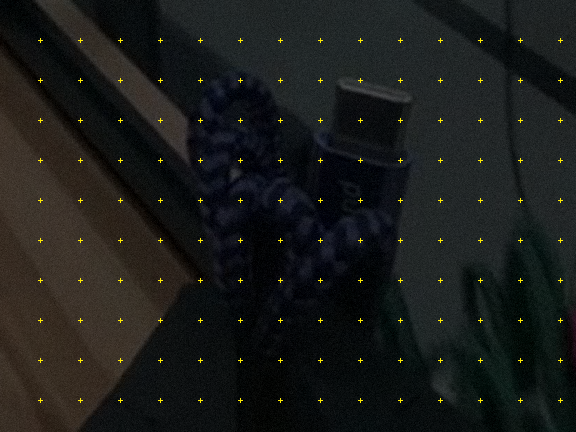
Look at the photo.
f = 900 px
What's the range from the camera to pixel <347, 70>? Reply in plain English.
That's 1.61 meters.

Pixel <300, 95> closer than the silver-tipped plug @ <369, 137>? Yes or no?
no

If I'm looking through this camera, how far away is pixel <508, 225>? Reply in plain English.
Around 1.40 meters.

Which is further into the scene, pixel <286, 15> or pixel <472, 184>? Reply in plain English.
My answer is pixel <286, 15>.

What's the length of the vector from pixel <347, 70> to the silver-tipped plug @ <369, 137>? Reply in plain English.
Estimated: 1.52 meters.

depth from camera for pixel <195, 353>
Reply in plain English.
About 0.08 meters from the camera.

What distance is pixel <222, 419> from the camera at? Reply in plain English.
It's about 0.07 meters away.

